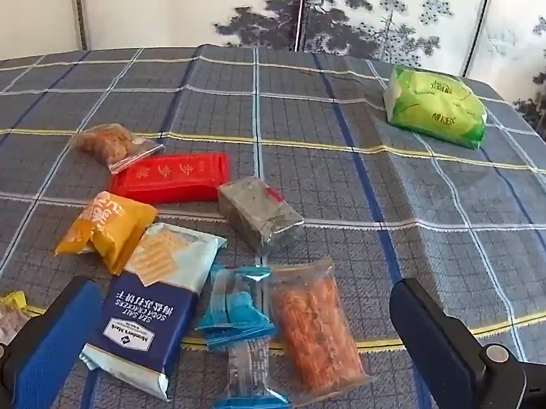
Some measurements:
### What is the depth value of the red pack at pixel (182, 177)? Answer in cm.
29.4

